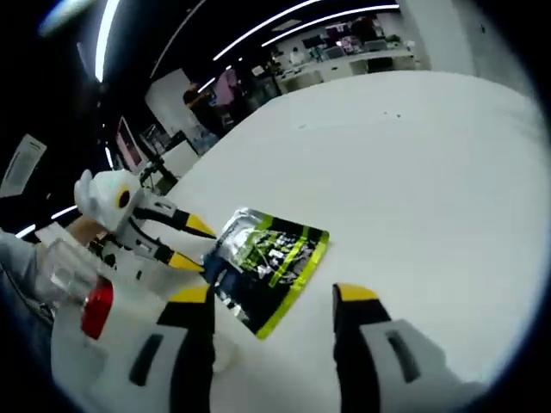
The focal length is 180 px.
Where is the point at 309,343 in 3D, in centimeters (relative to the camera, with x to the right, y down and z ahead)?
(2.7, 10.5, 10.7)

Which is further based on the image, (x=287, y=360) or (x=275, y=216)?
(x=275, y=216)

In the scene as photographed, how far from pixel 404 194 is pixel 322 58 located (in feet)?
16.585

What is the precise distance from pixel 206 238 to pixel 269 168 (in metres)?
0.166

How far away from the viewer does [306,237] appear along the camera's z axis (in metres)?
0.180

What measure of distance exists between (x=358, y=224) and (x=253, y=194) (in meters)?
0.175

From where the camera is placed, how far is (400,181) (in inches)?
6.52

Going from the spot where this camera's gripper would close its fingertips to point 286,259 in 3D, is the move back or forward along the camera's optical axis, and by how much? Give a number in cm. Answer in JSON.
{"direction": "forward", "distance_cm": 4.5}

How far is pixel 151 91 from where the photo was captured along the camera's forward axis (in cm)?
292.6

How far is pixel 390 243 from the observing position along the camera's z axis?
131 mm

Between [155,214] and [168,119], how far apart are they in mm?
4543

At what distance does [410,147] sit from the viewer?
18.9 cm

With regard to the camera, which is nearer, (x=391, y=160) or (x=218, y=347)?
(x=218, y=347)

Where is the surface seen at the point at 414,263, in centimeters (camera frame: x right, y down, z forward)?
(11.1, 4.6, 10.7)

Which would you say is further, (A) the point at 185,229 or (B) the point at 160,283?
(B) the point at 160,283

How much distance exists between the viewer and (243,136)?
1.930ft

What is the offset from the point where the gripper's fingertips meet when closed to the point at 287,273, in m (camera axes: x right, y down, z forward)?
(0.002, 0.008, 0.034)

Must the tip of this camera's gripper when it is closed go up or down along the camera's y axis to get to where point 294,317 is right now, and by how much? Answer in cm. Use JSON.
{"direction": "down", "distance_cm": 3.7}

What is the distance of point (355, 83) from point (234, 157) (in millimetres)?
519

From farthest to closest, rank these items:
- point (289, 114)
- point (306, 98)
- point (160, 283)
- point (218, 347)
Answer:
1. point (306, 98)
2. point (289, 114)
3. point (160, 283)
4. point (218, 347)

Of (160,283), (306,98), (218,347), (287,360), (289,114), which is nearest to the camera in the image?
(287,360)

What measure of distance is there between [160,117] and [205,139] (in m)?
1.559

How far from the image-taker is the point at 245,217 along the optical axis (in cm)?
25.5

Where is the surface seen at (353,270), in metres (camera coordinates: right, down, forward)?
(0.066, 0.054, 0.134)

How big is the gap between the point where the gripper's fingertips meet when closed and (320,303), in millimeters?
35

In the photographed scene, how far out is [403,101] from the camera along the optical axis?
27.7 centimetres

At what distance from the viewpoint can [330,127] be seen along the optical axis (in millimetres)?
331
